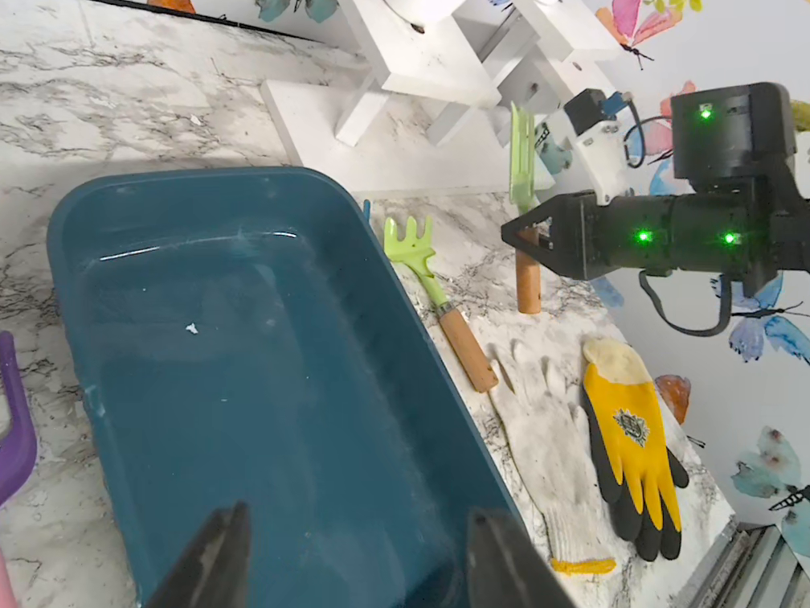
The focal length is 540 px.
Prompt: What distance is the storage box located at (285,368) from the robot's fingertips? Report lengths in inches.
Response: roughly 13.5in

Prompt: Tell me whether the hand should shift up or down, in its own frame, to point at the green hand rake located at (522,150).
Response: down

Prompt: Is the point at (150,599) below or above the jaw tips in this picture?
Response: below

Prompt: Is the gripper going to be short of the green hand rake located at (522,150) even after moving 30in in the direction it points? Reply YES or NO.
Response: NO

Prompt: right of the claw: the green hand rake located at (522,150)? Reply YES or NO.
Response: YES

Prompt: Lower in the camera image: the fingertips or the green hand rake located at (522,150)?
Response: the fingertips

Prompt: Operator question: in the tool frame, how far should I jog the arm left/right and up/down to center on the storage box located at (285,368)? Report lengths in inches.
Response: left 2.2in, down 7.9in

